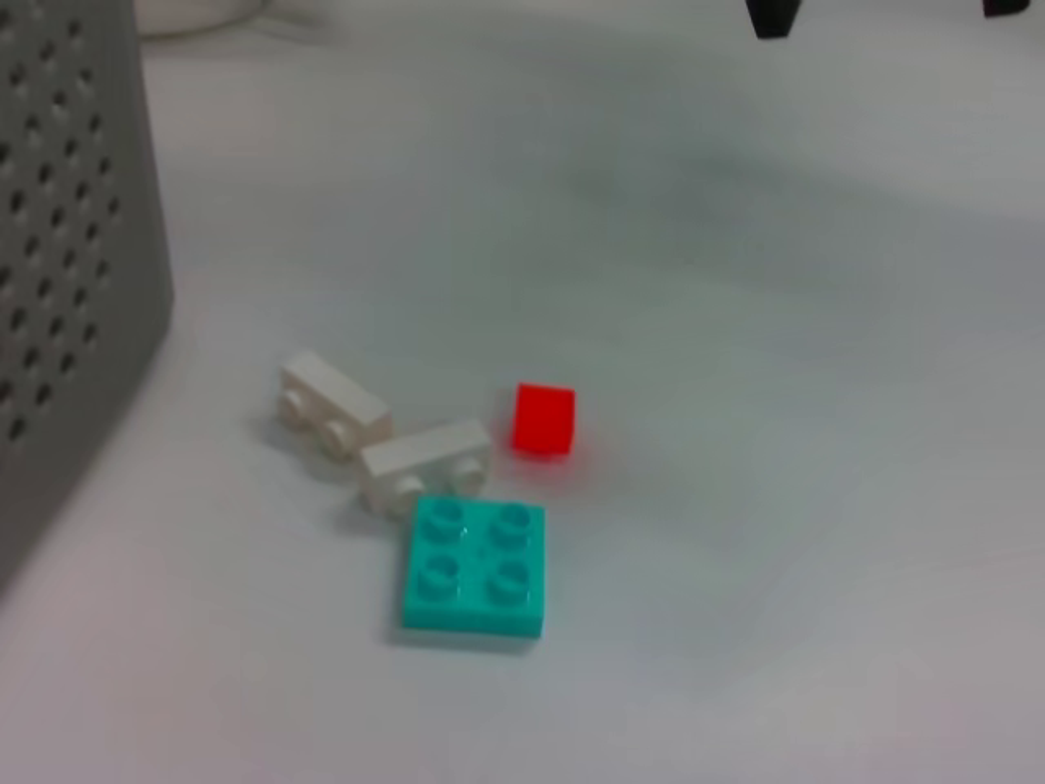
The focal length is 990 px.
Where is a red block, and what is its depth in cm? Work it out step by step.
Location: (546, 409)
Opposite edges: (540, 455), (548, 387)
Size in the image = √((548 - 540)² + (455 - 387)²) = 68 px
True size ≈ 1.9 cm
Depth = focal length · true size / size in the image = 990 · 1.9 / 68 = 27.7 cm
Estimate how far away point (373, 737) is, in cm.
20.4
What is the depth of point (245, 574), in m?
0.23
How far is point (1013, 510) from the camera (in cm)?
26.4
